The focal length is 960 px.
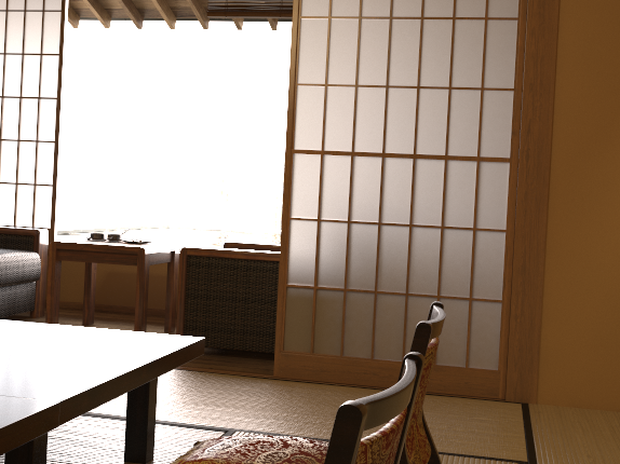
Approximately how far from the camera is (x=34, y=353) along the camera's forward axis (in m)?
2.48

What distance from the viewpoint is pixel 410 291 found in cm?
727

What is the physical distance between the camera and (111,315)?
5.94 m

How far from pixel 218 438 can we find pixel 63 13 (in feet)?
14.2

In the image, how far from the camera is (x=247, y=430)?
3.26 metres

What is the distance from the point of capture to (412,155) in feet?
13.4

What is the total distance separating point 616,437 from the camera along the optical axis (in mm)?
3488

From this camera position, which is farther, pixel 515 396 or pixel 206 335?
pixel 206 335

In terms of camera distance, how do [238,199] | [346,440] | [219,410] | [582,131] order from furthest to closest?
[238,199], [582,131], [219,410], [346,440]

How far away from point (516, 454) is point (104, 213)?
33.2ft

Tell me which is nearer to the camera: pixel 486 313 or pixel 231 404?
pixel 231 404

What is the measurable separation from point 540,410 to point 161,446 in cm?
165

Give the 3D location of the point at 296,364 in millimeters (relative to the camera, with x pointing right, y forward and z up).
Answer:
(-61, 4210, -579)

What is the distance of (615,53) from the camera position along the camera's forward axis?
391 centimetres

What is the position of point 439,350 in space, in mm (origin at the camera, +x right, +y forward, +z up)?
(902, 6785, -828)

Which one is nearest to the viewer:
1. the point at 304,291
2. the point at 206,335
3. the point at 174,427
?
the point at 174,427

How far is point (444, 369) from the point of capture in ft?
13.4

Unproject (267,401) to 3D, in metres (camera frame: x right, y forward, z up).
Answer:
(-0.17, 3.73, -0.66)

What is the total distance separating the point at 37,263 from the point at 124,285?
0.73m

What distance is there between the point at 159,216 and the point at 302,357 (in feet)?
28.0

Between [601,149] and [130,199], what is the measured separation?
932cm

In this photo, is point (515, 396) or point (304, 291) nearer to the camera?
point (515, 396)

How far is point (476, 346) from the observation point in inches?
288
